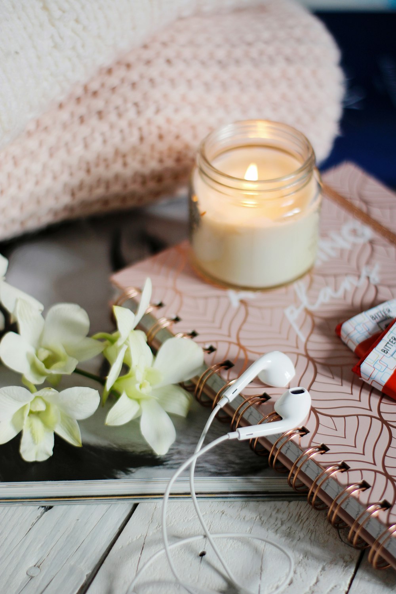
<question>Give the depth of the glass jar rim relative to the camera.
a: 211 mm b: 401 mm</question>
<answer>b</answer>
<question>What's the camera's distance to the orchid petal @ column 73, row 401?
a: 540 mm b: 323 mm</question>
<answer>b</answer>
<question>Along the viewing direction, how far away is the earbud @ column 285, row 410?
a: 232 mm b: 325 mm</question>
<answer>b</answer>
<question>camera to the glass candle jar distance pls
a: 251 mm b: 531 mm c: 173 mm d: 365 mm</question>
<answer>d</answer>
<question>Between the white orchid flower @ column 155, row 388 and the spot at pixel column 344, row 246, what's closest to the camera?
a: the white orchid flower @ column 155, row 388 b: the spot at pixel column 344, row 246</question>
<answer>a</answer>
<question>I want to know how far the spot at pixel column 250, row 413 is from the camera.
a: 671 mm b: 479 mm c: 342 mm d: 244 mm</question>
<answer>c</answer>
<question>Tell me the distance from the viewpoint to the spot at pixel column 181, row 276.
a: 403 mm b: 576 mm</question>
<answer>a</answer>
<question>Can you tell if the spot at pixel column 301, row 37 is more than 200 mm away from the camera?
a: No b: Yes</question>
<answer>b</answer>
